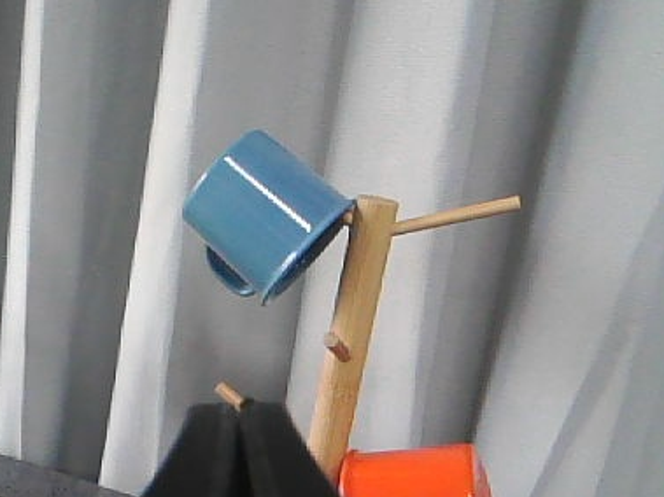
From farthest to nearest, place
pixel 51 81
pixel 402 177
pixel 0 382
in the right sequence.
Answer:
pixel 0 382
pixel 51 81
pixel 402 177

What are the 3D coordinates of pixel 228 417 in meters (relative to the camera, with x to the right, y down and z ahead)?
(-0.013, 0.022, 0.110)

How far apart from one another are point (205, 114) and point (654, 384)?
329 mm

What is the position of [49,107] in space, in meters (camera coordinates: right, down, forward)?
(-0.206, -0.103, 0.615)

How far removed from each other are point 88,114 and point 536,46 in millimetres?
317

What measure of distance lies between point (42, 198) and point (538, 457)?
1.288 ft

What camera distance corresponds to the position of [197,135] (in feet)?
1.897

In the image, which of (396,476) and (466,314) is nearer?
(396,476)

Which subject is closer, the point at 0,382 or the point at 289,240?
the point at 289,240

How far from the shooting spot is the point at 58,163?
0.629m

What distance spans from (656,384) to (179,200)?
32.4cm

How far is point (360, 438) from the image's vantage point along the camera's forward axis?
1.959ft

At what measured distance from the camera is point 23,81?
0.614m

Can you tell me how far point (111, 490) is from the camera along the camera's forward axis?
657 millimetres

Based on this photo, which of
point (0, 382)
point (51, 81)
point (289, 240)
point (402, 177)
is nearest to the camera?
point (289, 240)

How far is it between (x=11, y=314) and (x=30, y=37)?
0.213 metres

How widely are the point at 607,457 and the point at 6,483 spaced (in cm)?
42.7

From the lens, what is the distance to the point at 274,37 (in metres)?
0.584

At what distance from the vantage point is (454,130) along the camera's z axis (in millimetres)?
537

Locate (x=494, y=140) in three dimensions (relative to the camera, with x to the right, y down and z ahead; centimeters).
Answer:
(10.1, -6.8, 56.1)

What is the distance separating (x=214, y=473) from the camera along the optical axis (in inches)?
3.65

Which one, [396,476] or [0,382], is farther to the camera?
[0,382]

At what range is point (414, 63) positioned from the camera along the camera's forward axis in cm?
53.9
